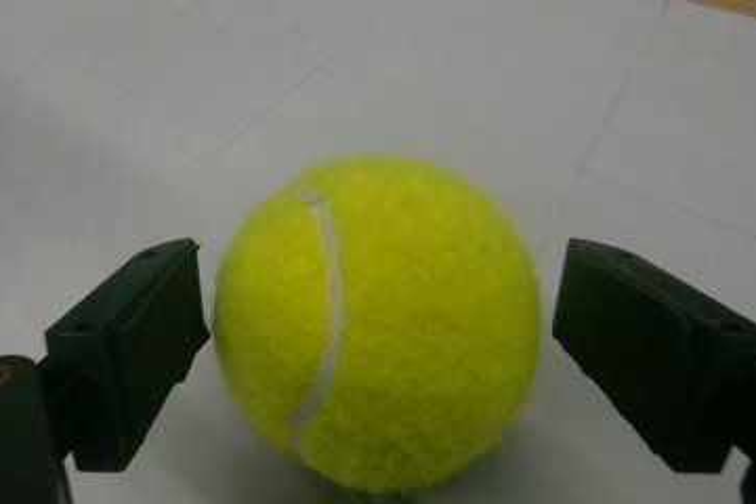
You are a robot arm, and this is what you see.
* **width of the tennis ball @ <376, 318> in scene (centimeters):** 6.0
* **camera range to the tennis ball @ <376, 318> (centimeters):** 7.0
